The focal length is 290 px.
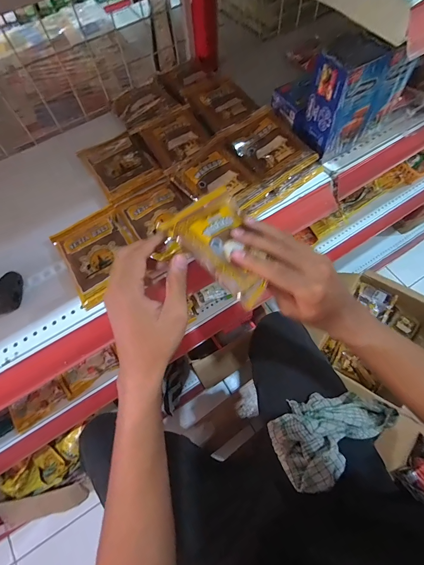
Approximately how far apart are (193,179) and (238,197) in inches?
2.73

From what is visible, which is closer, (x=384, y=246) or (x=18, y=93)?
(x=18, y=93)

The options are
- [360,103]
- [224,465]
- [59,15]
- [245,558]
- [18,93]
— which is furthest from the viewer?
[59,15]

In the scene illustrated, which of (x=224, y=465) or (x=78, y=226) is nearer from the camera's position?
(x=78, y=226)

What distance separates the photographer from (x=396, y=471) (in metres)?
0.714

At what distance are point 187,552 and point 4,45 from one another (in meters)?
1.053

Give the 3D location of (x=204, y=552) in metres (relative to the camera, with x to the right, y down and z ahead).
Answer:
(-0.012, 0.422, 0.457)

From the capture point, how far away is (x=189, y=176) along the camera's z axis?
408 millimetres

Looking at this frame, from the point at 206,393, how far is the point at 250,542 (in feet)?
1.872

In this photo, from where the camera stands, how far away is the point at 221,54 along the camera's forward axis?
71.8 centimetres

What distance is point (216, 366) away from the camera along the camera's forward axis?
0.835 meters

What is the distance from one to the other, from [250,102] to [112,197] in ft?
0.866

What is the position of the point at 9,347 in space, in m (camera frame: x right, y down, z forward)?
(-0.246, 0.079, 0.355)

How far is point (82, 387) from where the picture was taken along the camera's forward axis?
580 millimetres

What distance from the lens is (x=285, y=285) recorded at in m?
0.277

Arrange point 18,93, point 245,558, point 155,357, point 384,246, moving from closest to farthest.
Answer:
point 155,357, point 245,558, point 18,93, point 384,246

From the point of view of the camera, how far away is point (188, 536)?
47.5cm

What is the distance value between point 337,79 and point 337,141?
0.293 ft

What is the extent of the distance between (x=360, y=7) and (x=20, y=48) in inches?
28.35

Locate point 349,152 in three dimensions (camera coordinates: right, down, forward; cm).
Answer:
(20.9, -19.8, 44.5)

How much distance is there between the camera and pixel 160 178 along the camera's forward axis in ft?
1.446

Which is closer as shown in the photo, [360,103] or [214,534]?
[360,103]

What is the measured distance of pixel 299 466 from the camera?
474 mm
